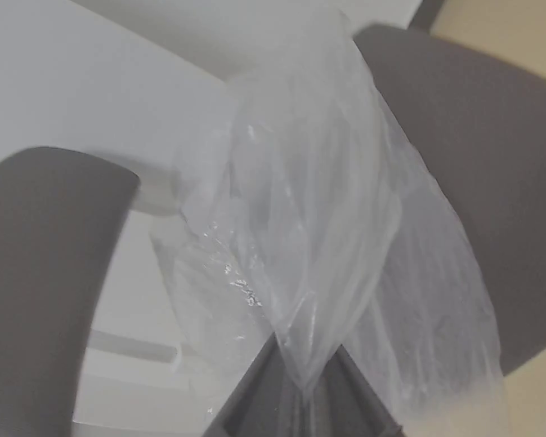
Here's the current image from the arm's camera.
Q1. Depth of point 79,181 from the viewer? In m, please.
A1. About 0.37 m.

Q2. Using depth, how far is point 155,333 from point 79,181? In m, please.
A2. About 0.39 m.

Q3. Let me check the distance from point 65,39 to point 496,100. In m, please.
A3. About 0.53 m.

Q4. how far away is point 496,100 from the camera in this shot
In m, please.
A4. About 0.15 m.

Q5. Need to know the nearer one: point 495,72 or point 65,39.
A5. Point 495,72.

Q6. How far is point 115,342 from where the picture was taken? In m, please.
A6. About 0.58 m.

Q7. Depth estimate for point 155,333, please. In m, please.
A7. About 0.61 m.

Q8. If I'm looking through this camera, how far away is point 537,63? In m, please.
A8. About 0.45 m.

